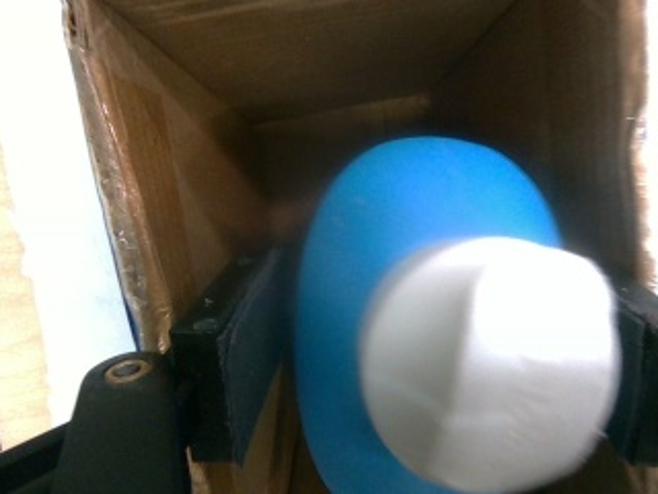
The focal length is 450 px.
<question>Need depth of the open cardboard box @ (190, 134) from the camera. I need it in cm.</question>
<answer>About 13.7 cm.</answer>
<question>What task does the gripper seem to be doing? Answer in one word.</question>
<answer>Grasping</answer>
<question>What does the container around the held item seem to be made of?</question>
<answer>Brown cardboard</answer>
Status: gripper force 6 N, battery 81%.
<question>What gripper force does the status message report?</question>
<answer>The reported gripper force is 6 N.</answer>
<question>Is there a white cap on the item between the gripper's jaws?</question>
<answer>Yes, the item has a white cap.</answer>
